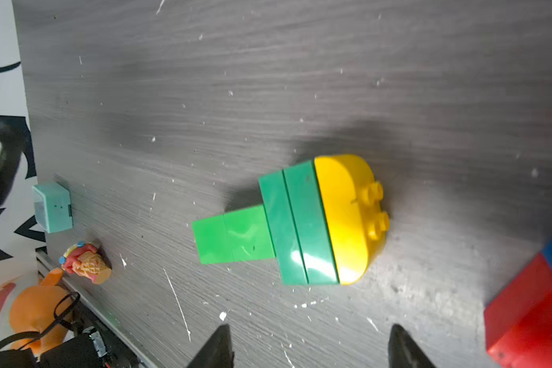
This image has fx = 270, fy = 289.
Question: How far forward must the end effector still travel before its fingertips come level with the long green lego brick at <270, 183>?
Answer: I'd say 7.3 cm.

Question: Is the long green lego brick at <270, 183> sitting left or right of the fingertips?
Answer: From what I can see, left.

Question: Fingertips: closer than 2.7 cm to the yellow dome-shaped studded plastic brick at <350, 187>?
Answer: no

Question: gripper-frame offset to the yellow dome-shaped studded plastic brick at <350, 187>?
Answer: It's 1.6 cm right, 2.9 cm up and 5.2 cm forward.

